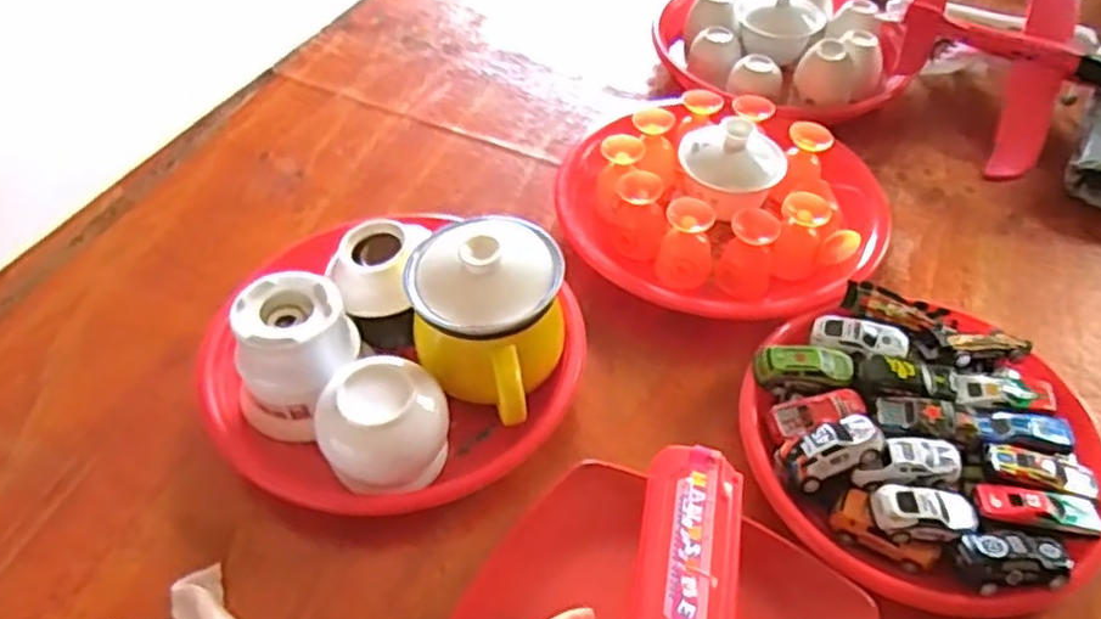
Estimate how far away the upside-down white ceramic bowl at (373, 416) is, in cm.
48.2
